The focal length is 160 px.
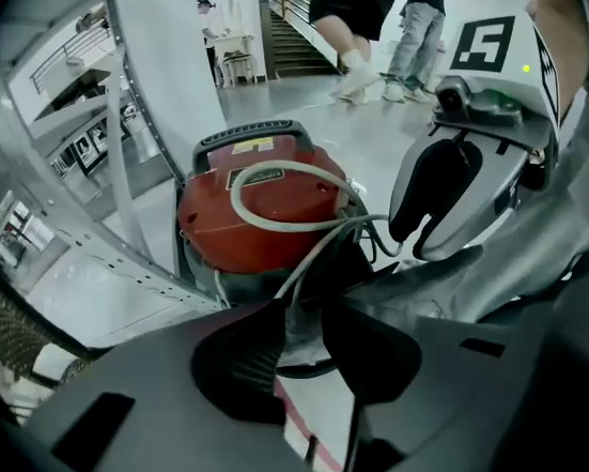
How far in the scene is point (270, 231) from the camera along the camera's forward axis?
12.6cm

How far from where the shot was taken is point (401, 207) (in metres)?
0.108

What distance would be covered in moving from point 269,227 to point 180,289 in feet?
0.944

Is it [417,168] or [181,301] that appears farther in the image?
[181,301]

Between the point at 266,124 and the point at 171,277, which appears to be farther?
the point at 171,277

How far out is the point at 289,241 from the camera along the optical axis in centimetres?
13.6

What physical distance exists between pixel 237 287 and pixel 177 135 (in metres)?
0.540

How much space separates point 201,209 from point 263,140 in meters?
0.148

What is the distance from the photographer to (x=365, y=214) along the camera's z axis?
0.497 ft

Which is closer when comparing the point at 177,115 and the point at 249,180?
the point at 249,180

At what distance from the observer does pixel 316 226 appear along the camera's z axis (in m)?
0.131

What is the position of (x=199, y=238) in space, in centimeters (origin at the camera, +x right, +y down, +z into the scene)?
(-7.9, 0.3, 12.4)

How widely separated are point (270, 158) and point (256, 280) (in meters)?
0.137

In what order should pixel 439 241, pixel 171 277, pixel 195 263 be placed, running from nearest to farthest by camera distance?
pixel 439 241, pixel 195 263, pixel 171 277

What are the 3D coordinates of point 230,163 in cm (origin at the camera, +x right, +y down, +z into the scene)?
(-7.9, -8.8, 17.9)

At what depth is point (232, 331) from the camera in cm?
5.9

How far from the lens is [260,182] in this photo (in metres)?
0.146

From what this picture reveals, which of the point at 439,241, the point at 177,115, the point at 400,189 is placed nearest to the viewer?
the point at 439,241

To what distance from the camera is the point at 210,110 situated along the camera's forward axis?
0.400 metres

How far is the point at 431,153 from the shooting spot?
97 millimetres

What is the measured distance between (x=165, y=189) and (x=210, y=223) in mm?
648

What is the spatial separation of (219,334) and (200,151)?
168 millimetres

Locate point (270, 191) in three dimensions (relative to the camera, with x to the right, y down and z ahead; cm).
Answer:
(-2.1, -3.9, 13.7)
